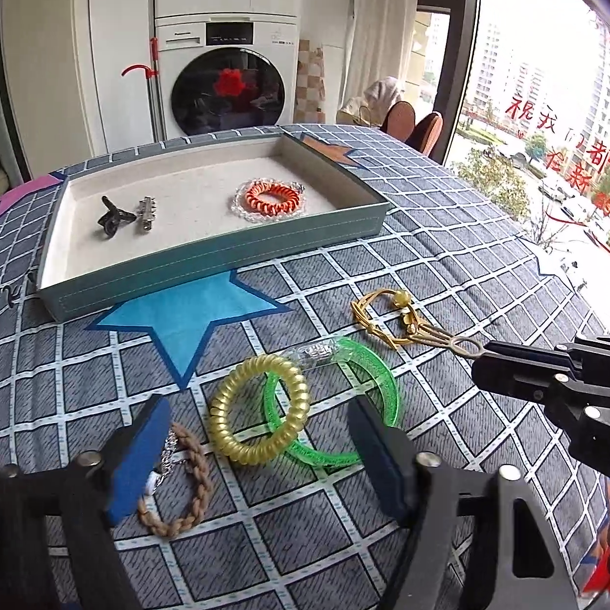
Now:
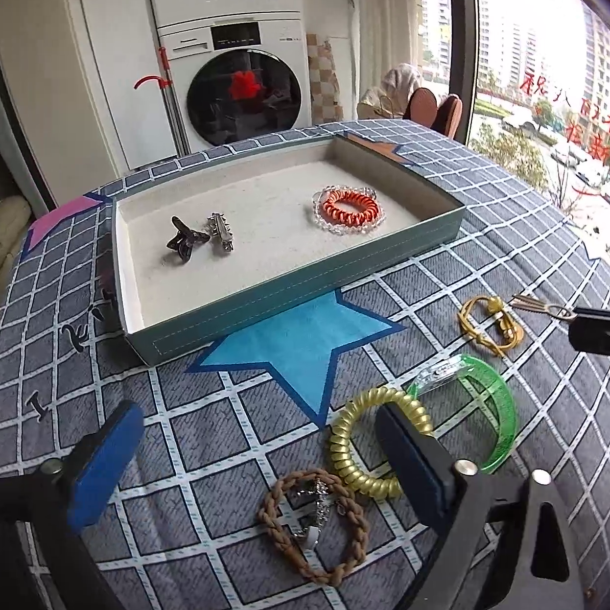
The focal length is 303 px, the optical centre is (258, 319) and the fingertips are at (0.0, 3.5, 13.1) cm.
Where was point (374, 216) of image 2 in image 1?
[292, 207]
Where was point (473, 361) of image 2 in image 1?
[360, 349]
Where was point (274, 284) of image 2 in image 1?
[165, 256]
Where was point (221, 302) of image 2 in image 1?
[115, 268]
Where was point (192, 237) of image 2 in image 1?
[118, 216]
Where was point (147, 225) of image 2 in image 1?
[92, 204]
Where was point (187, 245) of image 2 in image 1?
[113, 222]
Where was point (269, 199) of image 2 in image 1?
[204, 188]
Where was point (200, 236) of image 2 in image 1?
[127, 215]
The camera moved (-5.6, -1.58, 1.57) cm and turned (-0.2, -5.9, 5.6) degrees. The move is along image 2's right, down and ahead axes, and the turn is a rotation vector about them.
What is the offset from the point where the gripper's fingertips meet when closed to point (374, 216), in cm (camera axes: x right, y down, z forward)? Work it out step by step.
Match in image 1: (292, 207)
Lens distortion: too large to triangulate
Estimated depth ≈ 25.1 cm
Right of the camera ≈ 10.6 cm
Down from the camera ≈ -9.4 cm
Offset = (right, down, depth) − fingertips = (10.6, -9.4, 25.1) − (0.0, 3.5, 13.1) = (10.6, -12.9, 12.0) cm
Is that point where the fingertips would close? no
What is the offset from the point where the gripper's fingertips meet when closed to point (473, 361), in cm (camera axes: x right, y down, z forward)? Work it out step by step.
Match in image 1: (360, 349)
Lens distortion: too large to triangulate
Estimated depth ≈ 14.9 cm
Right of the camera ≈ 13.0 cm
Down from the camera ≈ 2.5 cm
Offset = (right, down, depth) − fingertips = (13.0, 2.5, 14.9) − (0.0, 3.5, 13.1) = (13.0, -1.0, 1.8) cm
Is that point where the fingertips would close? no
